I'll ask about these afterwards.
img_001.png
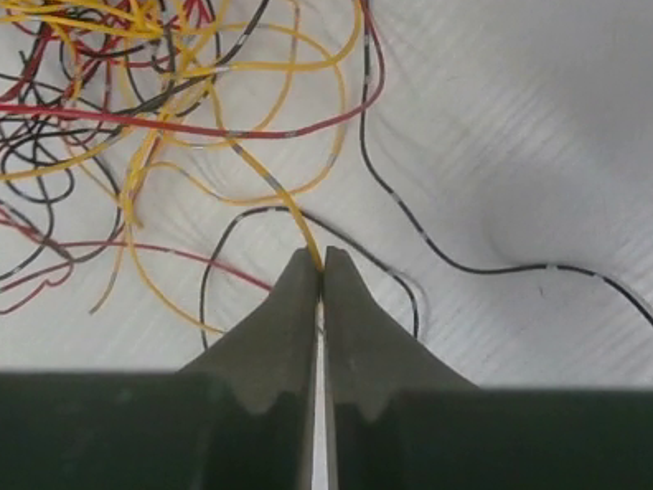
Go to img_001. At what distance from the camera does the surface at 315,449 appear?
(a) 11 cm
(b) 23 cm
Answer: b
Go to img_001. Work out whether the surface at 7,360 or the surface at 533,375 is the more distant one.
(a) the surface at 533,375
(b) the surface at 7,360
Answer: b
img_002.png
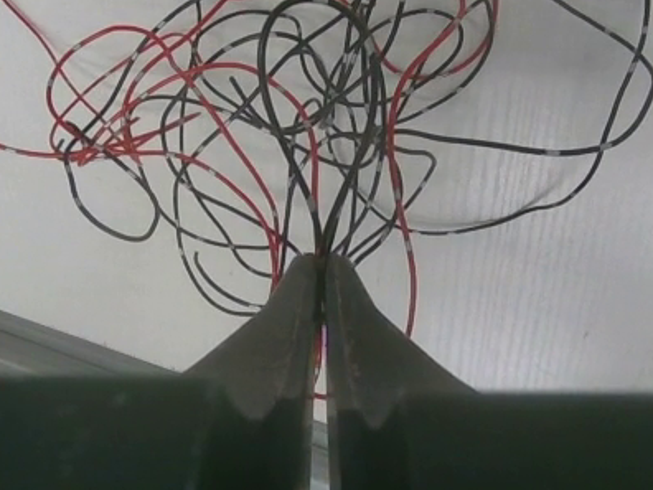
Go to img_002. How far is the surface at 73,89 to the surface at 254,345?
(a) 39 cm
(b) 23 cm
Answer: b
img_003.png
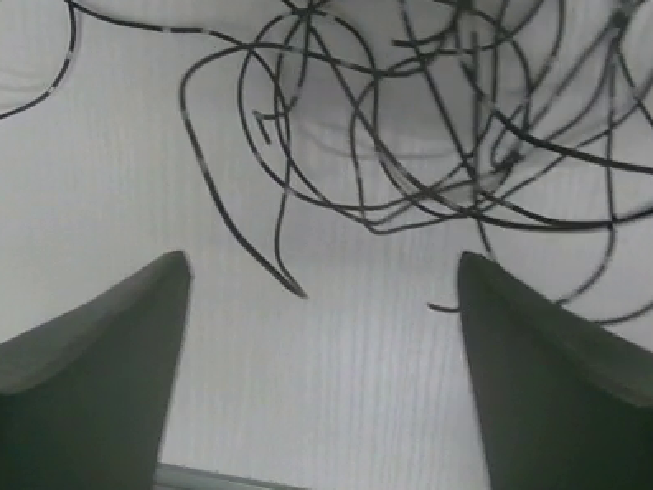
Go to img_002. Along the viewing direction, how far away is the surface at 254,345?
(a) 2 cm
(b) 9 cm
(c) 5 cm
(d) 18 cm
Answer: b
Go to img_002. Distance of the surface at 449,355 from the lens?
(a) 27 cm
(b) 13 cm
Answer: a
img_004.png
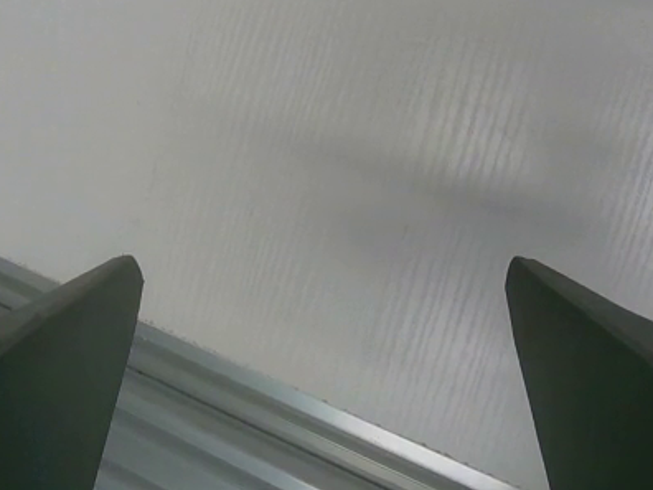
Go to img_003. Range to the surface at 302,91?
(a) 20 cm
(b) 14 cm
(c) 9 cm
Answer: a
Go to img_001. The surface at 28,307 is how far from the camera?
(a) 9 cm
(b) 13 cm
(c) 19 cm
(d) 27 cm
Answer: d
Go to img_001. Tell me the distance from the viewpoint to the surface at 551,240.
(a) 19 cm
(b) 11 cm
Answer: a
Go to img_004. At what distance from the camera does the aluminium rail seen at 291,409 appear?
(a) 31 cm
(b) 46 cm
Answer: a
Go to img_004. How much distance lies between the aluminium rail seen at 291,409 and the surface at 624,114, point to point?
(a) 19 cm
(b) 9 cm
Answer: a
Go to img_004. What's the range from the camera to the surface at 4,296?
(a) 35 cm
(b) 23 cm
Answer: a
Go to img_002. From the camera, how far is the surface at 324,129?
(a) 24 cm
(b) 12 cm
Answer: a
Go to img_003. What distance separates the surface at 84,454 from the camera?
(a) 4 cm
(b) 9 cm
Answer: b
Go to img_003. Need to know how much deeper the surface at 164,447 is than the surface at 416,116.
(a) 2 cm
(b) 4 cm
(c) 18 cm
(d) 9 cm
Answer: d
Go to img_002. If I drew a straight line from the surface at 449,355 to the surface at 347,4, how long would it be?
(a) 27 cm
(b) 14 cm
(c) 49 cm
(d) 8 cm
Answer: b
